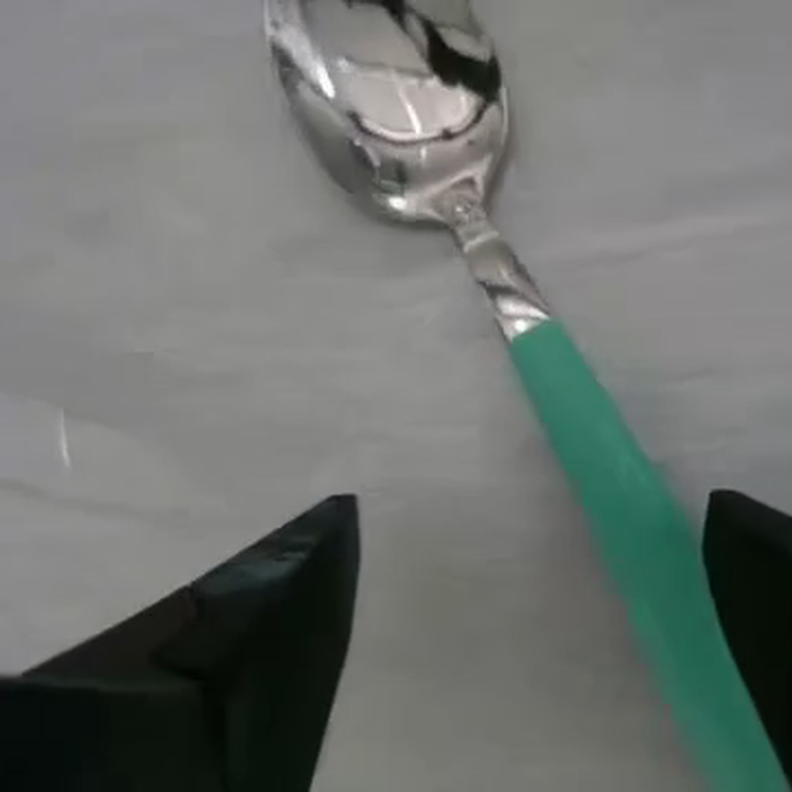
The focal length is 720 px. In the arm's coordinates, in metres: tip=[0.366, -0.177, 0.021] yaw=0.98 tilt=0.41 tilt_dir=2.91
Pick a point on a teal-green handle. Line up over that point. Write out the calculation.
Teal-green handle: pixel (634, 509)
Spot straight below the gripper: (529, 512)
Offset right in the picture ≈ 0.018 m
Offset up in the picture ≈ 0.002 m
Picture right, in the arm's axes = (cos(yaw), sin(yaw)) = (cos(0.98), sin(0.98)) = (0.557, 0.830)
Picture up, in the arm's axes = (-sin(yaw), cos(yaw)) = (-0.830, 0.557)
Move = offset right · picture right + offset up · picture up = 0.018 · (0.557, 0.830) + 0.002 · (-0.830, 0.557) = (0.008, 0.016) m
New position = tip + move = (0.366, -0.177) + (0.008, 0.016) = (0.374, -0.161) m
Length of the move = √(0.008² + 0.016²) = 0.018 m
Lined up already (within 0.02 m)? 0.018 < 0.02, so yes
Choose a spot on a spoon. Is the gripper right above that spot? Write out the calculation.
Spoon: pixel (386, 62)
Spot straight below the gripper: (529, 512)
Offset right in the picture ≈ -0.027 m
Offset up in the picture ≈ 0.085 m
Picture right, in the arm's axes = (cos(yaw), sin(yaw)) = (cos(0.98), sin(0.98)) = (0.557, 0.830)
Picture up, in the arm's axes = (-sin(yaw), cos(yaw)) = (-0.830, 0.557)
Move = offset right · picture right + offset up · picture up = -0.027 · (0.557, 0.830) + 0.085 · (-0.830, 0.557) = (-0.086, 0.025) m
New position = tip + move = (0.366, -0.177) + (-0.086, 0.025) = (0.280, -0.152) m
Length of the move = √((-0.086)² + 0.025²) = 0.090 m
Lined up (within 0.02 m)? 0.090 ≥ 0.02, so no
